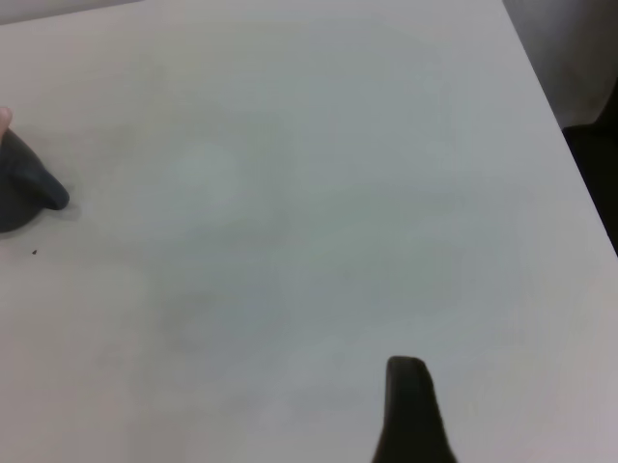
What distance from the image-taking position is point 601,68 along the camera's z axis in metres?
0.973

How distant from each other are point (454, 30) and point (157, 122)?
1.096ft

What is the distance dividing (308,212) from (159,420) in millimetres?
219

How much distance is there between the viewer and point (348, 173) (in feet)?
1.845

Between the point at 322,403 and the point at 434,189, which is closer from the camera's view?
the point at 322,403

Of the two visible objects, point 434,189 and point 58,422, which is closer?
point 58,422

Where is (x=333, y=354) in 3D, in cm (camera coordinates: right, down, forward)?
(2.4, 9.6, 47.4)

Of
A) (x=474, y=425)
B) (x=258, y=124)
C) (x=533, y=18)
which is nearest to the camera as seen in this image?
(x=474, y=425)

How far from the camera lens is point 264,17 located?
0.679 m

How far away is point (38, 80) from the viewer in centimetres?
65.6

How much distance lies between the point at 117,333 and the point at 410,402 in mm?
436

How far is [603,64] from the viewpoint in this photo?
965 mm

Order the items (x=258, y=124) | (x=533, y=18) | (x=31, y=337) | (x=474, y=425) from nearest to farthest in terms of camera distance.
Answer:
(x=474, y=425) → (x=31, y=337) → (x=258, y=124) → (x=533, y=18)

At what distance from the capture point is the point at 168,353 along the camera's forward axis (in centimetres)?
48.6

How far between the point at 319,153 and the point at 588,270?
0.261m

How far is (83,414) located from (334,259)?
0.784ft

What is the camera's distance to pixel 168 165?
1.916ft

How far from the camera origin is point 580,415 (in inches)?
17.18

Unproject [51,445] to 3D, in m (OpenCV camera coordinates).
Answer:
(-0.194, 0.161, 0.457)

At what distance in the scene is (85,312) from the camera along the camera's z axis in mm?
512

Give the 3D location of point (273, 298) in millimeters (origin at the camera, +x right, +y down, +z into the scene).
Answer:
(-26, 53, 503)

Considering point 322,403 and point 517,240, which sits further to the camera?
point 517,240

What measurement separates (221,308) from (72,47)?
381 mm
